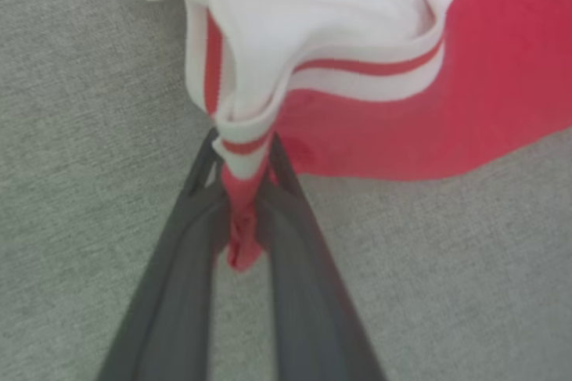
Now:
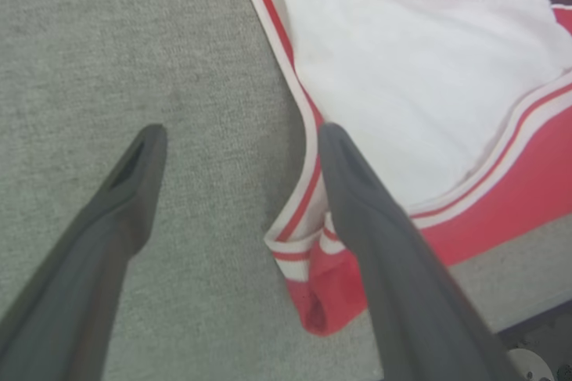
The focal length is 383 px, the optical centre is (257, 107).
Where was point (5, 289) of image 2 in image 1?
out of view
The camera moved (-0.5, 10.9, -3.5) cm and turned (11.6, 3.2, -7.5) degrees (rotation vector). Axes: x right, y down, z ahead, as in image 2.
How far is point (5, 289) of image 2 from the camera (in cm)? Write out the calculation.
In image 1: out of view, so can't triangulate
Depth by eye ≈ 13.3 cm
